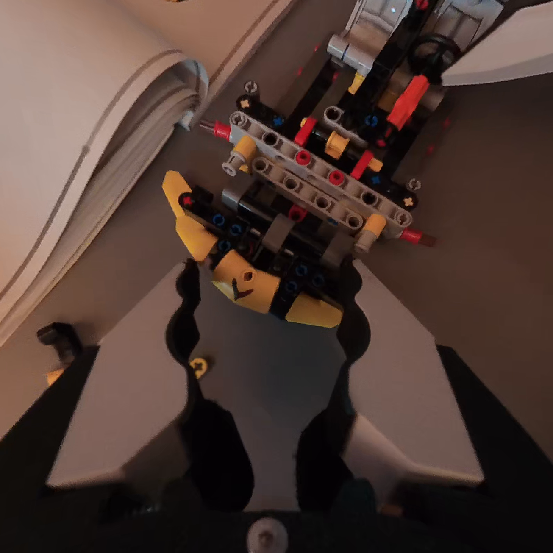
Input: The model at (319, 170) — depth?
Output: 14.9 cm.
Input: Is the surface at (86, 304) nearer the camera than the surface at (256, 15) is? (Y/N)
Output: Y.
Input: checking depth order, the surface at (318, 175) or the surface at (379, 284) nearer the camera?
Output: The surface at (379, 284).
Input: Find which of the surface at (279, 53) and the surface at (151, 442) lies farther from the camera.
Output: The surface at (279, 53).
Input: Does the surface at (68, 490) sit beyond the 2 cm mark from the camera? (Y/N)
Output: Y.
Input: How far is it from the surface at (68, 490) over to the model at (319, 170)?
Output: 13.5 cm.
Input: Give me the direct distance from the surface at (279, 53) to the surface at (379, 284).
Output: 14.1 cm.
